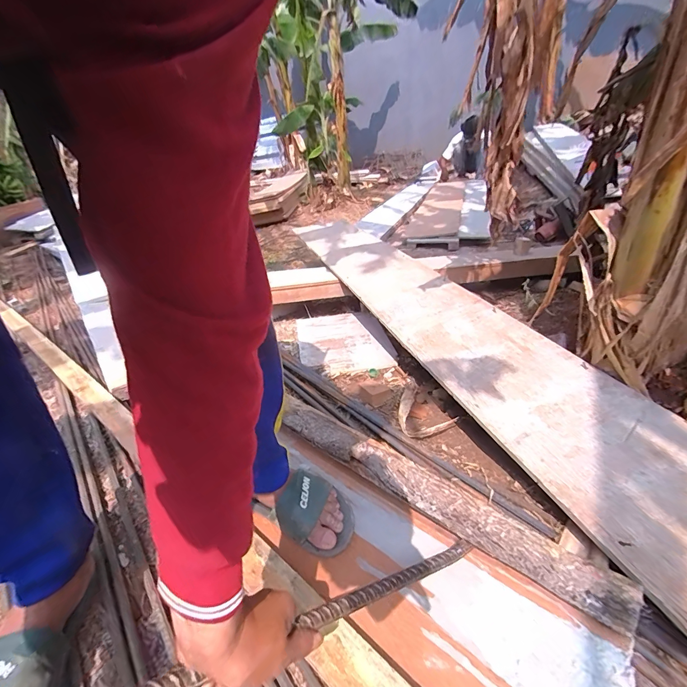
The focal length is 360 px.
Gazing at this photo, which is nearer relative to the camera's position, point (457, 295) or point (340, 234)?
point (457, 295)

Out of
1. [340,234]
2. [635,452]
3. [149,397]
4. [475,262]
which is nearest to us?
[149,397]

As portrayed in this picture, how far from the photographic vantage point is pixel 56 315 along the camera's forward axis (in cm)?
159.2

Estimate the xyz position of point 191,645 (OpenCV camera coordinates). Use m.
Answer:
(-0.120, 0.238, 0.281)

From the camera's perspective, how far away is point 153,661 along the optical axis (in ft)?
1.613

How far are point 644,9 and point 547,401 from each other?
7.533 ft

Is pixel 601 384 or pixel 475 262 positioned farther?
pixel 475 262

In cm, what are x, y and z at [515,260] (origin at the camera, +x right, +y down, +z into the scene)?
(73.9, -35.5, 152.6)

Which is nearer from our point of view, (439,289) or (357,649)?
(357,649)

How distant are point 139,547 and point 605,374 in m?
0.934

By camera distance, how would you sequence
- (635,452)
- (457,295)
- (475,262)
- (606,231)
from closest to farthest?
(635,452) < (606,231) < (457,295) < (475,262)

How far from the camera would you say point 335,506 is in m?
0.600

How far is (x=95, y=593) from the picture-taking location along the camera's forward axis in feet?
1.814

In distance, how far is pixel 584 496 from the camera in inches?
20.44

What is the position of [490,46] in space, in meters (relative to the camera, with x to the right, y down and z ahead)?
(0.308, -0.620, 0.743)

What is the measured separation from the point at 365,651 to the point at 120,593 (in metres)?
0.394

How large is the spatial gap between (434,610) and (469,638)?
4.9 cm

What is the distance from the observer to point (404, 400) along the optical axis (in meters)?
0.870

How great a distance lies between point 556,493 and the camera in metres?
0.532

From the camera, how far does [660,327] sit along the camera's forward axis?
1.956ft

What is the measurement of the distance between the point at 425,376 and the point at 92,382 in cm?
95.2

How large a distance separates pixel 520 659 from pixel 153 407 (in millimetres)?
497

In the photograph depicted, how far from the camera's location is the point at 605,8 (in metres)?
0.675
